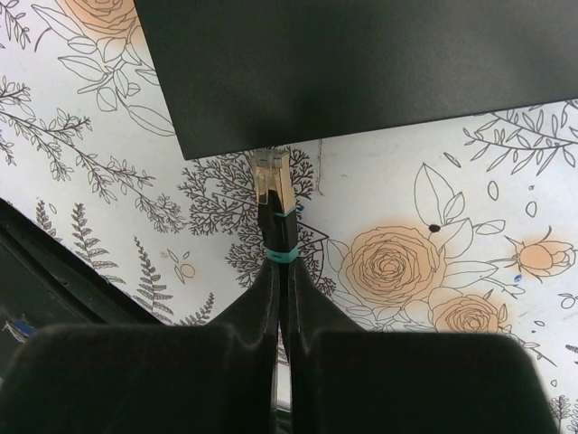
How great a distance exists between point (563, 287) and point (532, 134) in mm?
64

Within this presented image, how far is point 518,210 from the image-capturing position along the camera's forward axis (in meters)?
0.126

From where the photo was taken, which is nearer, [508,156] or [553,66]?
[553,66]

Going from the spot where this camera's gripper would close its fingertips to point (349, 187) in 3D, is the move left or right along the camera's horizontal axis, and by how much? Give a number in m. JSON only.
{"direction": "right", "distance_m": 0.024}

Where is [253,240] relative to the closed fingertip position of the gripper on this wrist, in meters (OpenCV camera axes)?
(-0.014, -0.011, 0.001)

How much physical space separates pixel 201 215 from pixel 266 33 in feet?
0.262

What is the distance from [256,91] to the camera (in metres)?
0.100

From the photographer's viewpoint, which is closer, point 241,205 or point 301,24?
point 301,24

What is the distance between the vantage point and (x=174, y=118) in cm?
10.9

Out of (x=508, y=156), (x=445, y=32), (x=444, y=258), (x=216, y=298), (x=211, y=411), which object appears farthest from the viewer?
(x=216, y=298)

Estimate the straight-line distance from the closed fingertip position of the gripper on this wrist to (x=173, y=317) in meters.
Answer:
0.071

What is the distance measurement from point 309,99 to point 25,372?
3.43 inches

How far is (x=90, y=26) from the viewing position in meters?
0.123

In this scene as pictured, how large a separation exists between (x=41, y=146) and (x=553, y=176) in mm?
197

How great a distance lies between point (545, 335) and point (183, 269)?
159 millimetres

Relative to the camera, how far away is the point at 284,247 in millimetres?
130

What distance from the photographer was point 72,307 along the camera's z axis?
0.579 feet

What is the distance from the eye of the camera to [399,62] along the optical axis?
90 mm

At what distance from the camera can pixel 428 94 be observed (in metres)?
0.093

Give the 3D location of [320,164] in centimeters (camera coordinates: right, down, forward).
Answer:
(1.1, -2.1, 13.1)

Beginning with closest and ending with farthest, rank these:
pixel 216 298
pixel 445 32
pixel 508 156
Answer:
pixel 445 32
pixel 508 156
pixel 216 298

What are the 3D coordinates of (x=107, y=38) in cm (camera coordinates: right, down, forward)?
(-6.4, -6.4, 12.4)

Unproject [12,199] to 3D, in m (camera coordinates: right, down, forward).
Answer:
(-0.129, -0.010, 0.163)

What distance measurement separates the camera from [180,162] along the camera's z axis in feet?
0.460

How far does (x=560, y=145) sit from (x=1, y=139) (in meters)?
0.215

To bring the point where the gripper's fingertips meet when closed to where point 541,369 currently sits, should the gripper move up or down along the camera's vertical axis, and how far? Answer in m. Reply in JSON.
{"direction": "down", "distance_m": 0.046}

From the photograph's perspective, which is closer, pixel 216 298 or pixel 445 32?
pixel 445 32
